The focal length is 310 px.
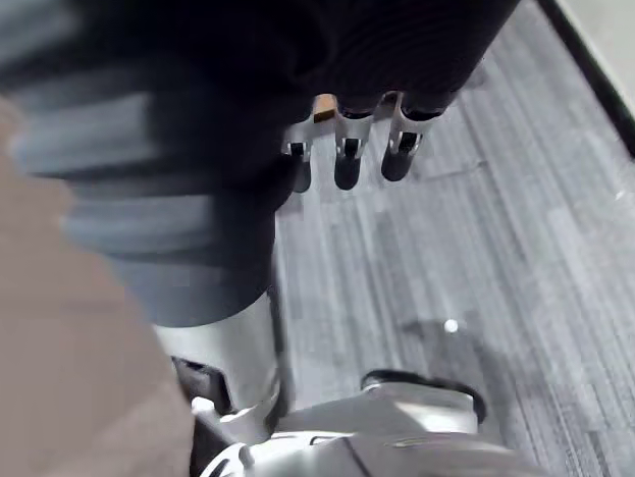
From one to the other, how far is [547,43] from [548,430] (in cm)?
86.2

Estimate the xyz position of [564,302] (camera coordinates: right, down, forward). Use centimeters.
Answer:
(43.9, 11.4, 54.8)

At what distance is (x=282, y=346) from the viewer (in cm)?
62.5

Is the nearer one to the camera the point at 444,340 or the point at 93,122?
the point at 93,122

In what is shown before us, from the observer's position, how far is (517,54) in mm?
778

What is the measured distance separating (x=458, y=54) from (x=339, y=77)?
0.028 m

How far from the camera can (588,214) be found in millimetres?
599

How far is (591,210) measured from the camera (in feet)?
1.973

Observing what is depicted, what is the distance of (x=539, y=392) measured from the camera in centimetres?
50.3

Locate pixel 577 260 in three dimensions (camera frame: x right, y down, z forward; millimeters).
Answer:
(480, 41, 571)

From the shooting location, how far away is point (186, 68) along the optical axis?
0.042m

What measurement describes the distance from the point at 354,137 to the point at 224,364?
0.437 ft

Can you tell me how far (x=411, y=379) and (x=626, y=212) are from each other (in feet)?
1.699

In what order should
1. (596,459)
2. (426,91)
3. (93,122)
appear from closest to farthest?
(93,122) → (426,91) → (596,459)

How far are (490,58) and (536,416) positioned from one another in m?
0.811

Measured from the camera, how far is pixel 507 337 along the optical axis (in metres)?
0.545

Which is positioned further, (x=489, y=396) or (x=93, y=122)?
(x=489, y=396)

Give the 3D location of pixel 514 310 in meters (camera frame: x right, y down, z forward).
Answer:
(0.357, 0.131, 0.559)

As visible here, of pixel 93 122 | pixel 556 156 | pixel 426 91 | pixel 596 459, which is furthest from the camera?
pixel 556 156

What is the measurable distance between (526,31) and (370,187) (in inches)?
22.87

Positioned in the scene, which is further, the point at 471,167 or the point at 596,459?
the point at 471,167

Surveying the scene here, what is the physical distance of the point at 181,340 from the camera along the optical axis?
69mm

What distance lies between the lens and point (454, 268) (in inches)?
24.08
